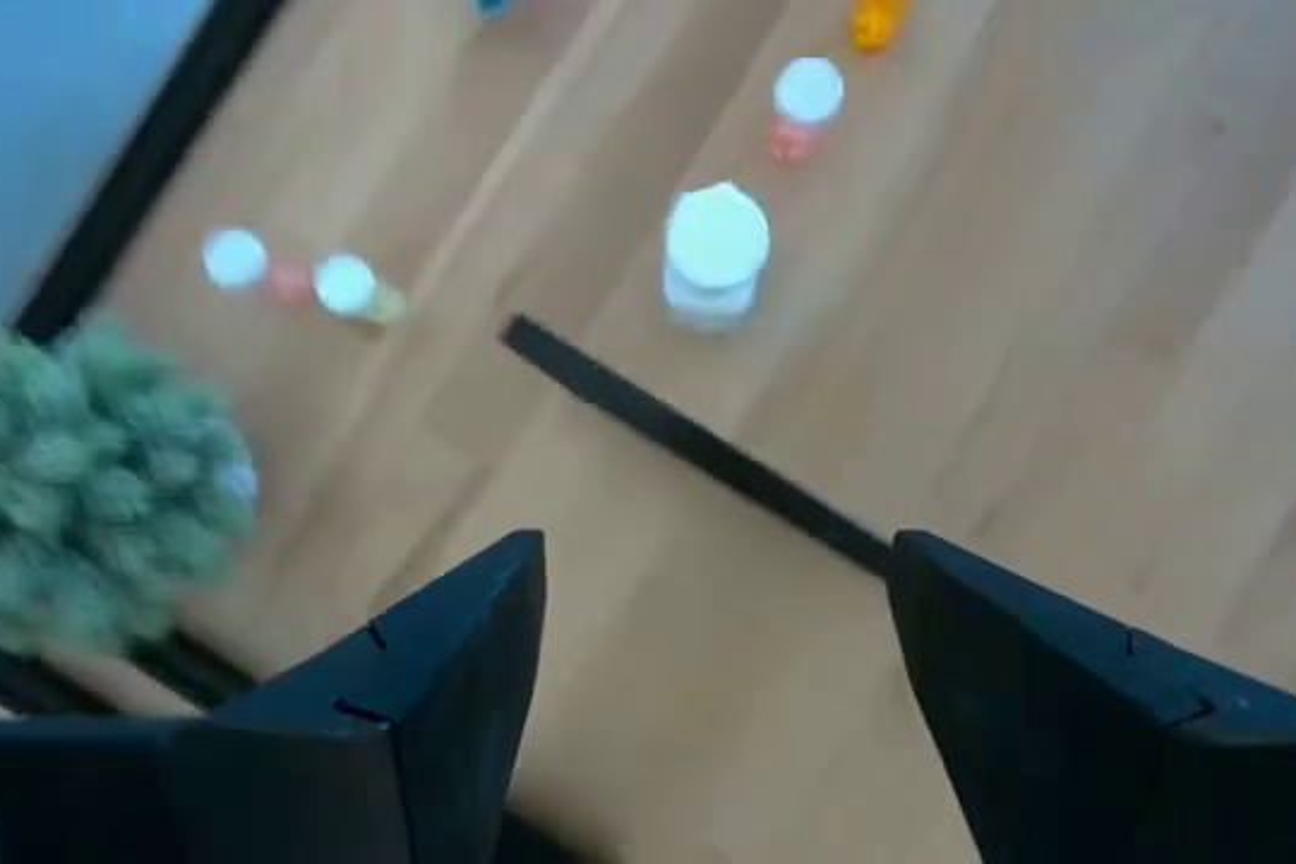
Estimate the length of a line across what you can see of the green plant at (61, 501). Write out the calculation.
Real size ~ 12.5 cm
Edge pixels: (61, 344), (61, 646)
Apparent size = 646 - 344 = 302 px
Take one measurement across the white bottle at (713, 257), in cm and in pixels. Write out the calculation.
Real size ~ 3.8 cm
Edge pixels: (667, 255), (767, 260)
Apparent size = sqrt((767 - 667)**2 + (260 - 255)**2) = 100 px
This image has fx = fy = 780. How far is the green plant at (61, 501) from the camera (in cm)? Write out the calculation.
Distance = focal length * real size / apparent size = 780 * 12.5 / 302 = 32.3 cm
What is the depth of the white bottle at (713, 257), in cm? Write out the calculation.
Distance = focal length * real size / apparent size = 780 * 3.8 / 100 = 29.6 cm
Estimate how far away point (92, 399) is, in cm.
31.9
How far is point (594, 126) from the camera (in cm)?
42.8
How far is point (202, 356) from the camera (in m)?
0.430
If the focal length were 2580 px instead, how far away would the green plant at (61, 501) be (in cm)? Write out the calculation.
Distance = focal length * real size / apparent size = 2580 * 12.5 / 302 = 106.8 cm
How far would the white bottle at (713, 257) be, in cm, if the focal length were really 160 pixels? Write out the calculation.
Distance = focal length * real size / apparent size = 160 * 3.8 / 100 = 6.1 cm
